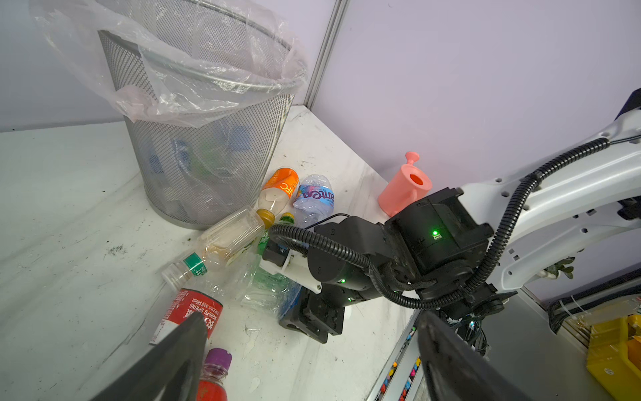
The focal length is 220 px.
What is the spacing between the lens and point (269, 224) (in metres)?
0.453

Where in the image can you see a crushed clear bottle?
[267, 288]

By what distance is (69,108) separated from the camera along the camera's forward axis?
18.43 inches

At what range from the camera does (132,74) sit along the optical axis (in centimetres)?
22.4

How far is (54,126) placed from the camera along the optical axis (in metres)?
0.470

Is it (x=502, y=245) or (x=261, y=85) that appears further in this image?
(x=261, y=85)

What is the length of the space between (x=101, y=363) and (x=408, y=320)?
0.481 metres

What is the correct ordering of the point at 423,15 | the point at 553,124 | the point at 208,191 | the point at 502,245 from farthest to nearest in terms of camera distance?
1. the point at 423,15
2. the point at 553,124
3. the point at 208,191
4. the point at 502,245

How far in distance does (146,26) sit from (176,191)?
0.758ft

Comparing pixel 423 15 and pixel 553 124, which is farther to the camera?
pixel 423 15

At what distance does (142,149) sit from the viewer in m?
0.312

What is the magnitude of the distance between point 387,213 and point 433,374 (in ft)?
1.933

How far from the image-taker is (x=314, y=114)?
38.62 inches

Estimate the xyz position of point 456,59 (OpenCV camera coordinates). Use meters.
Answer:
(0.379, -0.344, 0.602)

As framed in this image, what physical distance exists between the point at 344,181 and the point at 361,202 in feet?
0.261

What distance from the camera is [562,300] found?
23.60 inches

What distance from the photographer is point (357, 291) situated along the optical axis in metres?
0.277

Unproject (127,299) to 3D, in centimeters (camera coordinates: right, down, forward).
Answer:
(-26.2, 13.4, 31.5)
